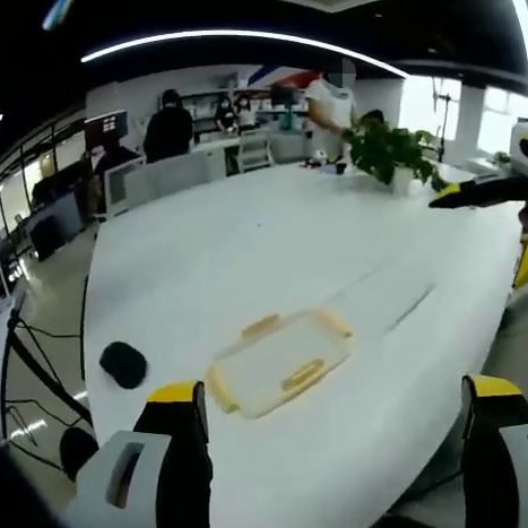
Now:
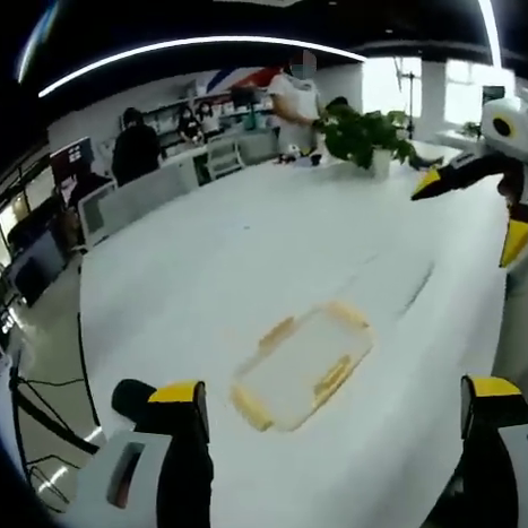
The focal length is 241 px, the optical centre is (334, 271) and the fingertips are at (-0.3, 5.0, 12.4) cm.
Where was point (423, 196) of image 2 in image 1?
[439, 205]
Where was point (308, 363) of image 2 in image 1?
[284, 359]
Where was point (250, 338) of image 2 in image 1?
[237, 327]
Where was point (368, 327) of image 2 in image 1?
[350, 337]
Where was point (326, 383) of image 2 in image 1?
[295, 381]
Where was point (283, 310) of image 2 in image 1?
[274, 306]
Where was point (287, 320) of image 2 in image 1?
[272, 317]
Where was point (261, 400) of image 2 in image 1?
[232, 384]
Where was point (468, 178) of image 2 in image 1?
[489, 197]
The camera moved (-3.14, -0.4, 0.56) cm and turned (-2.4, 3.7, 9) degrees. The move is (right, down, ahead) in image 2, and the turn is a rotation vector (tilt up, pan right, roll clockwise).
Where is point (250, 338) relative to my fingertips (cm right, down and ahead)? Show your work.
In image 1: (237, 327)
Lens distortion: small
With the camera's turn undone = (237, 327) rotated by (2.4, -3.7, -9) degrees = (229, 334)
Shift in x = 229 - 250 = -21 px
Pixels from centre = 229 - 334 = -105 px
Depth = (focal length * move right - pixels from centre * move ahead) / shift = (241 * (-3.14) - (-105) * 0.56) / (-21) = (-756.74 - (-58.8)) / (-21) = -697.94 / (-21) = 33.2 cm
Right of the camera ≈ -12.4 cm
Down from the camera ≈ 10.0 cm
From the fingertips = (right, down, depth) - fingertips = (-12.4, 10.0, 33.2) - (-0.3, 5.0, 12.4) = (-12.1, 5.0, 20.8) cm
Would the fingertips close on that exact spot? no
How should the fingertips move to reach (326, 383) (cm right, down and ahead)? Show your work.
In image 1: (295, 381)
Lens distortion: small
With the camera's turn undone = (295, 381) rotated by (2.4, -3.7, -9) degrees = (297, 376)
Shift in x = 297 - 326 = -29 px
Pixels from centre = 297 - 334 = -37 px
Depth = (focal length * move right - pixels from centre * move ahead) / shift = (241 * (-3.14) - (-37) * 0.56) / (-29) = (-756.74 - (-20.72)) / (-29) = -736.02 / (-29) = 25.4 cm
Right of the camera ≈ -0.9 cm
Down from the camera ≈ 12.9 cm
From the fingertips = (right, down, depth) - fingertips = (-0.9, 12.9, 25.4) - (-0.3, 5.0, 12.4) = (-0.6, 7.9, 13.0) cm
Would the fingertips close on that exact spot? no
